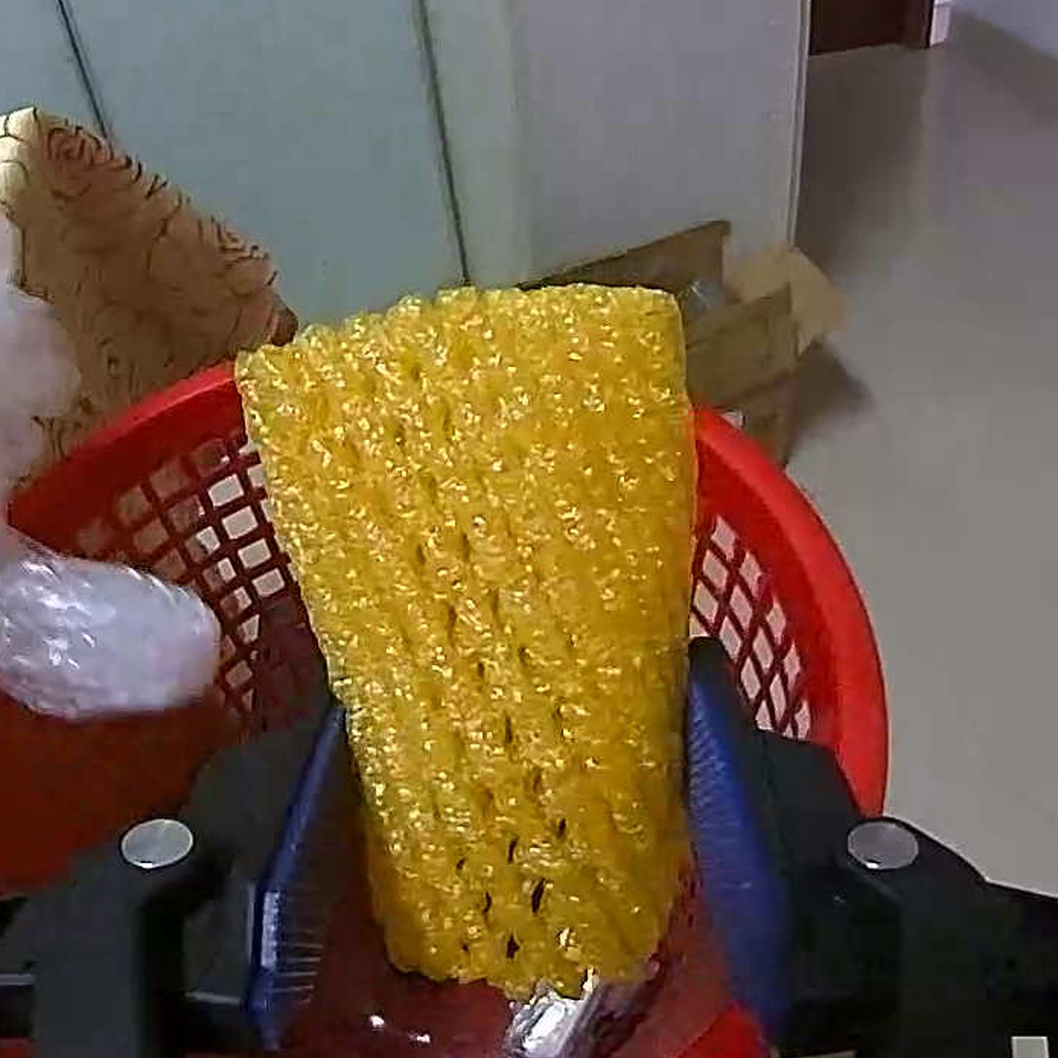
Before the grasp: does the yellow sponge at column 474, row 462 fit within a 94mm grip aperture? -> Yes
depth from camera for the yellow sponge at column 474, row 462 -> 102mm
